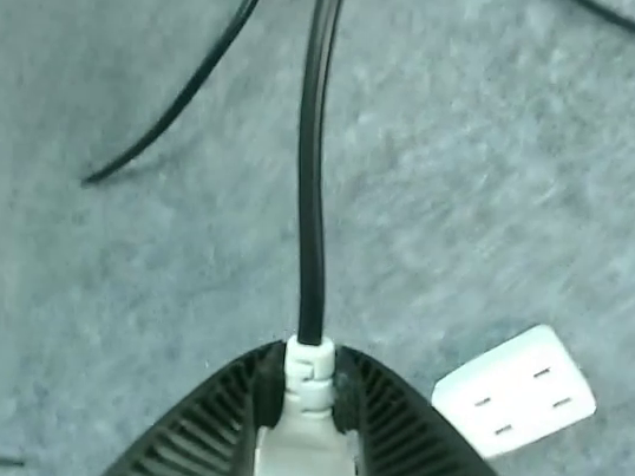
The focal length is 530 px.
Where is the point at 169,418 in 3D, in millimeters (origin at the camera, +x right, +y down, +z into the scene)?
(-26, 32, 94)

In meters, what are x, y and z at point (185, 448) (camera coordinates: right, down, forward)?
(-0.022, 0.035, 0.089)

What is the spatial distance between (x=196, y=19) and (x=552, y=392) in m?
0.180

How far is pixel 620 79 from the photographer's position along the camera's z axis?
158mm

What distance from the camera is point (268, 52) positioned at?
7.62 inches

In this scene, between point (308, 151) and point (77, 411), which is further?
point (77, 411)

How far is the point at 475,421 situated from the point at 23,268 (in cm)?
21.3

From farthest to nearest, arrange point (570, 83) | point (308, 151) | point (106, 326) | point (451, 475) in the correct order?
point (106, 326) > point (570, 83) > point (308, 151) > point (451, 475)

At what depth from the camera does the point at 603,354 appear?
0.586 ft

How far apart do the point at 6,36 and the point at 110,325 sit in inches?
5.09

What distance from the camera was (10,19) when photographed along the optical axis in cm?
22.7

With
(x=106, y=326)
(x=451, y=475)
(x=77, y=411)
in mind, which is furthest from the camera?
(x=77, y=411)

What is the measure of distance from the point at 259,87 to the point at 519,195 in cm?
10.0

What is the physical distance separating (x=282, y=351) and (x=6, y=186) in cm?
19.4

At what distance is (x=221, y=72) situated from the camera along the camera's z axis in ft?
0.662

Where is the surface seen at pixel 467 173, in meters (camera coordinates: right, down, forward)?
(0.051, -0.022, 0.179)

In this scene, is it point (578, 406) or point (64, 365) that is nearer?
point (578, 406)

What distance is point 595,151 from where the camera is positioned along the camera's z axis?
0.539ft

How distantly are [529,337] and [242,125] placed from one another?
0.421 ft

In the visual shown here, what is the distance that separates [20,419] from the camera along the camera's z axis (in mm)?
286

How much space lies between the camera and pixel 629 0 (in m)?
0.152

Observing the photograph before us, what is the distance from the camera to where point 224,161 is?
0.210 metres

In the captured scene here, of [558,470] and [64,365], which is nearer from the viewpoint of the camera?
[558,470]
